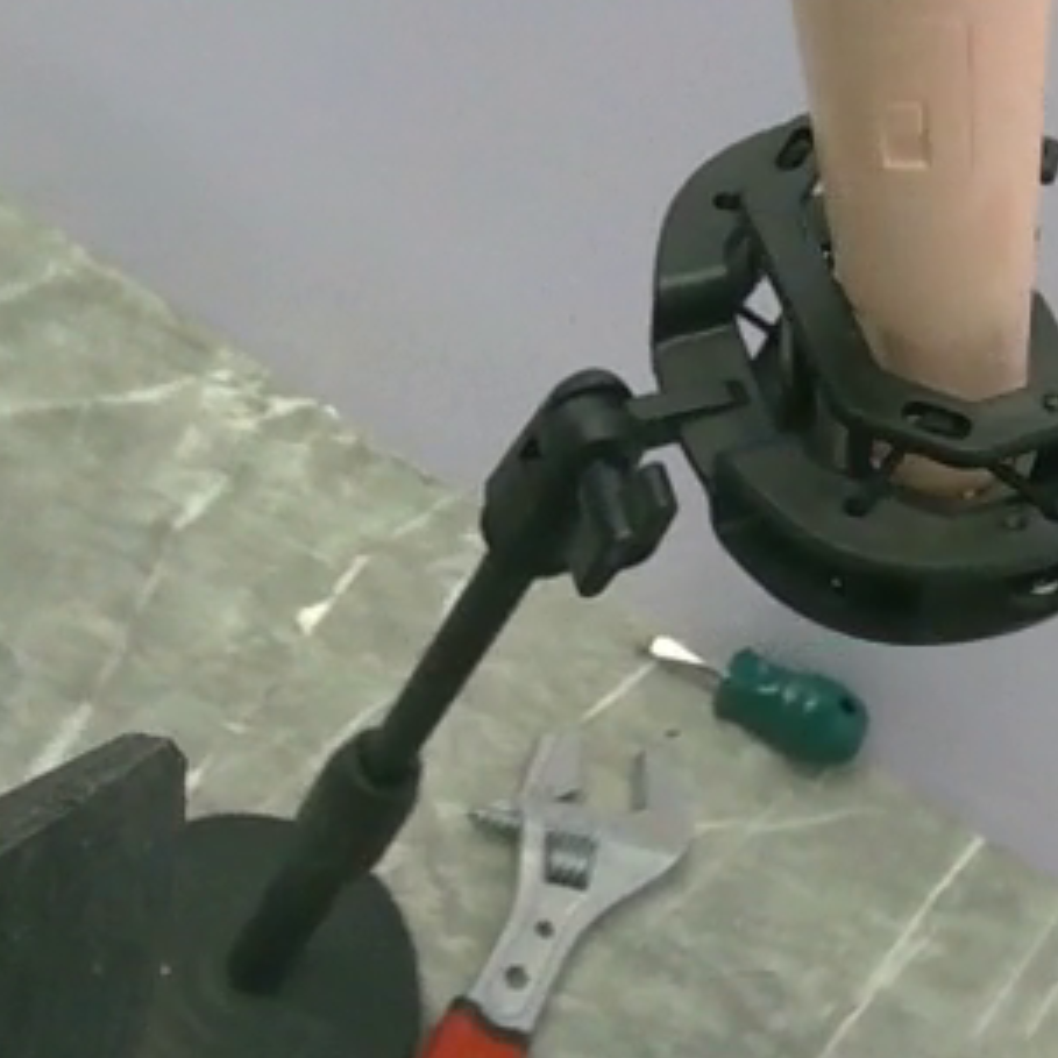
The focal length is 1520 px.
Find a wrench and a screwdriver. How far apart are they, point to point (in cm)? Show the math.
Wrench: at (595, 853), depth ≈ 53.1 cm
Screwdriver: at (780, 703), depth ≈ 59.3 cm
Difference in the image plane ≈ 8.4 cm
Depth difference = 59.3 − 53.1 = 6.2 cm
Distance = √(difference in the image plane² + depth difference²) = √(8.4² + 6.2²) = 10.4 cm
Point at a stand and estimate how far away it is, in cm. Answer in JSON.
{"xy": [288, 1017], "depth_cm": 44.5}
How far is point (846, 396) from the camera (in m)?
0.24
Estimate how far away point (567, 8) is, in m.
0.47
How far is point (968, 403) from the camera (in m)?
0.25
